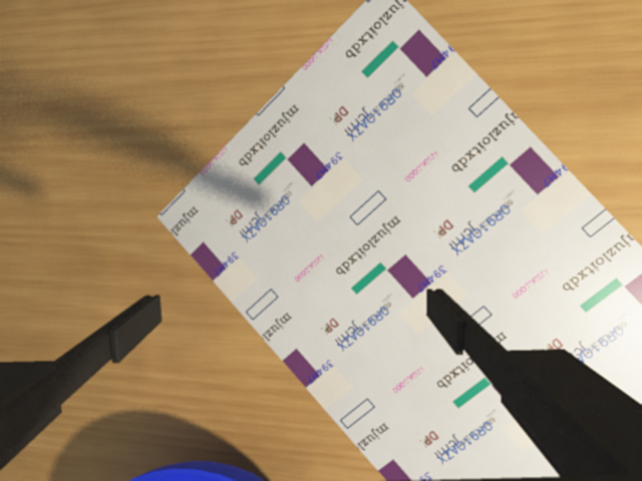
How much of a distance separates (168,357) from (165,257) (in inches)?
2.81

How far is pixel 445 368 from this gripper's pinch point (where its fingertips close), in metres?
0.148

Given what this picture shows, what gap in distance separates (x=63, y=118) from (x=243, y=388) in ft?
0.744

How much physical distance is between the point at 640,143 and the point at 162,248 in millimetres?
300

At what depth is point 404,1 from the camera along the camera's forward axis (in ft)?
0.854

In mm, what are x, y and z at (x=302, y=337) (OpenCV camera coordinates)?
(-12, 64, 290)

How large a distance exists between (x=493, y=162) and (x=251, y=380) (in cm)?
21.0

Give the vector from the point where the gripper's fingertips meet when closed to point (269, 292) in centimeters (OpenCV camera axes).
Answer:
(-2.4, 0.9, 12.2)

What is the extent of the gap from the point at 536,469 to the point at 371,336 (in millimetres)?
128

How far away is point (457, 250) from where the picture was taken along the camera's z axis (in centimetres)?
26.7

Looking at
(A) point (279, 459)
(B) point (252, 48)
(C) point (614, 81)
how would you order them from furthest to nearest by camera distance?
(A) point (279, 459) > (B) point (252, 48) > (C) point (614, 81)

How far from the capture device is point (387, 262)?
275mm

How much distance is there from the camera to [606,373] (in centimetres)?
25.8

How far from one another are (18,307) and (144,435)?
0.444ft

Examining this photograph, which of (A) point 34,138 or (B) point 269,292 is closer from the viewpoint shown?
(B) point 269,292

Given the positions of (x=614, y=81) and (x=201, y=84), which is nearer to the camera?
(x=614, y=81)

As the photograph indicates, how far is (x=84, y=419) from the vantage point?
0.327m

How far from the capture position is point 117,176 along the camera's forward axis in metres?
0.305

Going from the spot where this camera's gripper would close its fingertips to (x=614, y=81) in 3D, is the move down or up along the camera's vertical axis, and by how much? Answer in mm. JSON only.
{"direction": "up", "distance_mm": 113}

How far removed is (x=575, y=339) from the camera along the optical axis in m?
0.259

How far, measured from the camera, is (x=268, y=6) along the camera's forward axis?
27.6 centimetres

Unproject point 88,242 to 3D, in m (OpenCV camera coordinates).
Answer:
(-0.166, 0.001, 0.313)

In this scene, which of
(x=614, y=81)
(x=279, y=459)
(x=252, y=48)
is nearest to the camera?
(x=614, y=81)

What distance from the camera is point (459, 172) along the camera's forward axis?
0.263 metres

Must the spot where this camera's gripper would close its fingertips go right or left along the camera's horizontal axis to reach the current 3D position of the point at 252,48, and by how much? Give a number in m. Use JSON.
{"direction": "left", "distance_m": 0.033}

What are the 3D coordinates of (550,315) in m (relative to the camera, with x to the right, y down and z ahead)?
(0.136, 0.044, 0.261)
